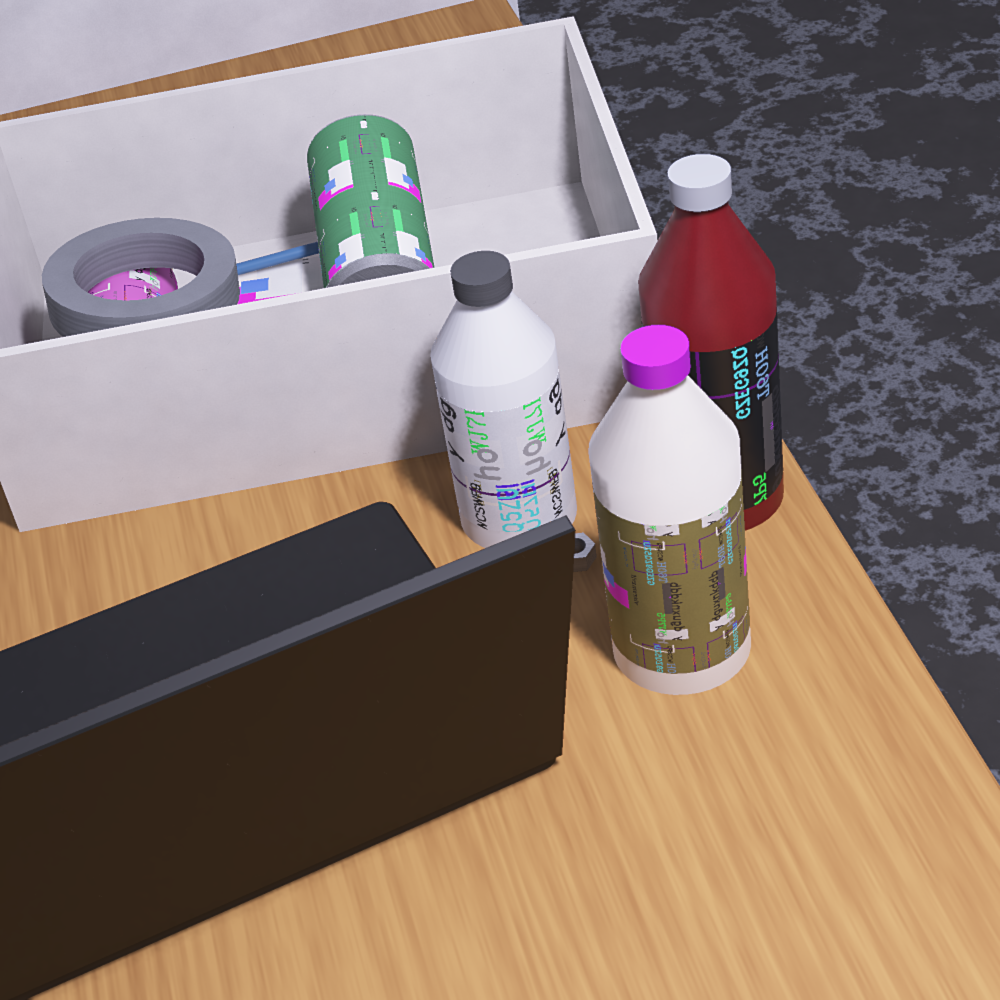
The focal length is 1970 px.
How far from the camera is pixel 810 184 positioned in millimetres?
2514

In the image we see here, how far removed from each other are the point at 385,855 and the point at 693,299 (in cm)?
30.4

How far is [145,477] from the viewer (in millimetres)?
1111

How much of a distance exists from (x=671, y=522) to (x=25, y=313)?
0.515 metres

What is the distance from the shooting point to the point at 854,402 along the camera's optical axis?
2.176m

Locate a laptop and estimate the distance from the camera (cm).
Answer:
(265, 729), 78.4 cm

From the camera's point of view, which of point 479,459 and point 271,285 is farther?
point 271,285

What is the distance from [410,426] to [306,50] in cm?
51.7

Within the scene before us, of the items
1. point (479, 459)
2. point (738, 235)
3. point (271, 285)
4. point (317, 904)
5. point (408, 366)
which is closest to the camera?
point (317, 904)

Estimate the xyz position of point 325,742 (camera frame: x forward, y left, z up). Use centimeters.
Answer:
(81.6, 7.2, -10.1)

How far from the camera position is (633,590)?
36.55 inches

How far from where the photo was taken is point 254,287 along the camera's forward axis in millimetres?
1222

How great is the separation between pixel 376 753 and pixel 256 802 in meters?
0.055

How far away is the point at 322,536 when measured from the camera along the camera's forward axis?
3.509 ft

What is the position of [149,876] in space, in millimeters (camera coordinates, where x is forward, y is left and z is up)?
(838, 149, -160)

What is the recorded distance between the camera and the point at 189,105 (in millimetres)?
1246

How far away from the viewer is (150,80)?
1.515 m

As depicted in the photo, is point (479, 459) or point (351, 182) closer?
point (479, 459)
